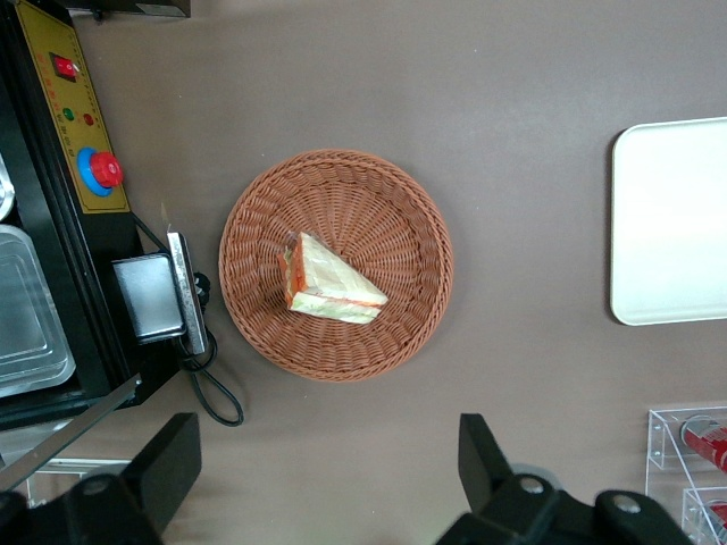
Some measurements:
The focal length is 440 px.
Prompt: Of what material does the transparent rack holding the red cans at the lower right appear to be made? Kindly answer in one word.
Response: Plastic

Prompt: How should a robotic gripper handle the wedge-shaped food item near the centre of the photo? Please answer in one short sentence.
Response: It should be grasped gently to avoid crushing the soft bread.

Prompt: Say the move that gets the fingers lined up with the basket at <386, 193>. In metres, please.
Response: 0.040 m right / 0.092 m up.

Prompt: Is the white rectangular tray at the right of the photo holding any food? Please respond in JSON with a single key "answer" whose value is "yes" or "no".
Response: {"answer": "no"}

